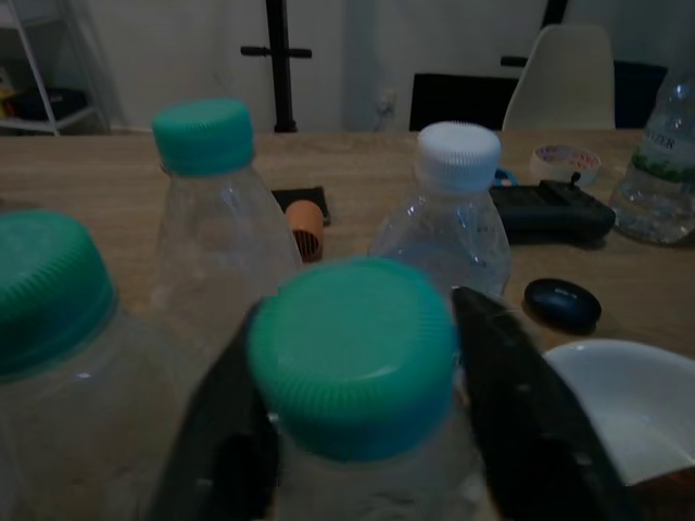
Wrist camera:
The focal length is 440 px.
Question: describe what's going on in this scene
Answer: a gripper with black fingers is positioned around a clear bottle at a wooden table, with more clear plastic bottles nearby. a white bowl, a roll of tape and a few dark objects are also on the table. the room is dim, with a white chair and a white shelf in the background.

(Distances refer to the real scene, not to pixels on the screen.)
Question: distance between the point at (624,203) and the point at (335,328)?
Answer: approx. 54 centimeters

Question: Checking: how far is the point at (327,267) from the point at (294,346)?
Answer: approx. 2 centimeters

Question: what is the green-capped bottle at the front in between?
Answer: the two black gripper fingers

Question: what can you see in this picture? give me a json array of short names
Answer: ["clear bottles with green caps", "clear bottle with a white cap", "bottle with a label", "white bowl", "small black rounded object", "roll of tape", "orange cylindrical object", "black gripper fingers", "white chair", "white shelf", "wooden table"]

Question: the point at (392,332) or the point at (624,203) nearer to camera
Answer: the point at (392,332)

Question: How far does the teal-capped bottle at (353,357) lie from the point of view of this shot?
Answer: approx. 7 centimeters

